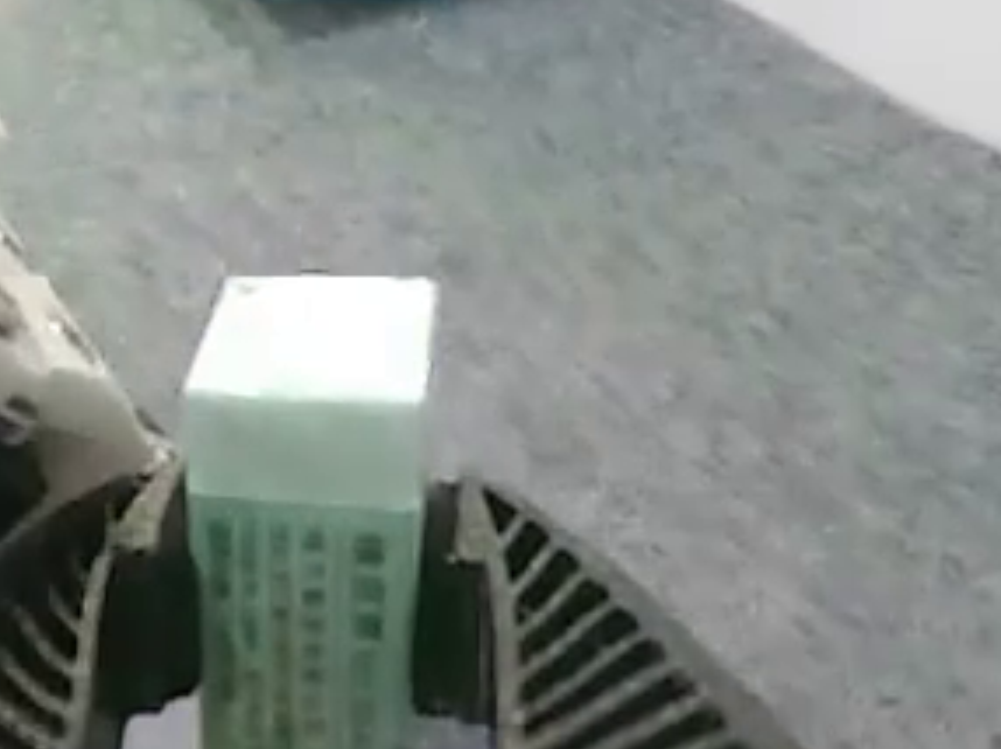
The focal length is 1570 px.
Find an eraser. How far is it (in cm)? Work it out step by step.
Pixel: (306, 712)
Endpoints: (203, 635), (409, 643)
Span in pixels = sqrt((409 - 203)^2 + (643 - 635)^2) = 206 px
True span ≈ 1.6 cm
Distance from the camera = focal length * true span / span in pixels = 1570 * 1.6 / 206 = 12.2 cm
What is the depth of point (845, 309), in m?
0.464
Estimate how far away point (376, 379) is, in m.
0.110
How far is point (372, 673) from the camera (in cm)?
12.4
